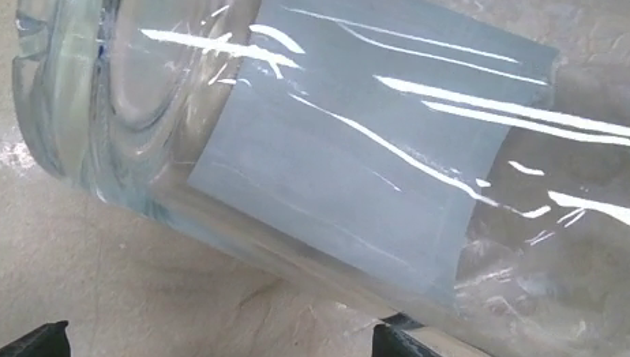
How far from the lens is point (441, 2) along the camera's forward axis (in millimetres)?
220

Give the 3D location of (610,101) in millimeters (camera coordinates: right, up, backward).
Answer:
(102, 26, -220)

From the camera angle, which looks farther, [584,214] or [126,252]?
[584,214]

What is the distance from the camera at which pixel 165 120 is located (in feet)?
0.658

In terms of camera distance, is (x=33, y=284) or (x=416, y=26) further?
(x=416, y=26)

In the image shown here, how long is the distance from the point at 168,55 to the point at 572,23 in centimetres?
14.3

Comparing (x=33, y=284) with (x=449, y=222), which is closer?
(x=33, y=284)

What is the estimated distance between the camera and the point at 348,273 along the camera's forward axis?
0.209 meters

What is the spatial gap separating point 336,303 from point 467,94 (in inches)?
3.38

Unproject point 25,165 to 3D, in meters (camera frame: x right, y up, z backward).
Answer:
(-0.097, 0.005, -0.188)

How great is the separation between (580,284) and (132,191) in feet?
0.533

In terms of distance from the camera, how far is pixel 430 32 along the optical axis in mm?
217

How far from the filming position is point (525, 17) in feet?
0.733

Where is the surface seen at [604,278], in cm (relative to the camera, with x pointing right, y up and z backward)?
(10.3, -3.7, -21.9)

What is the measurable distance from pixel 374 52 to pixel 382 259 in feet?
0.238

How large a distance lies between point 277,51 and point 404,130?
5.1 cm

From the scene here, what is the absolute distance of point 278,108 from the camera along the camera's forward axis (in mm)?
206

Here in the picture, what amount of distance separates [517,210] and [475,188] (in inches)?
0.69

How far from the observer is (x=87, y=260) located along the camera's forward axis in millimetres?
192

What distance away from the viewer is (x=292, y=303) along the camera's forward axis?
0.662 feet

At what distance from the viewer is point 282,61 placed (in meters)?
0.207
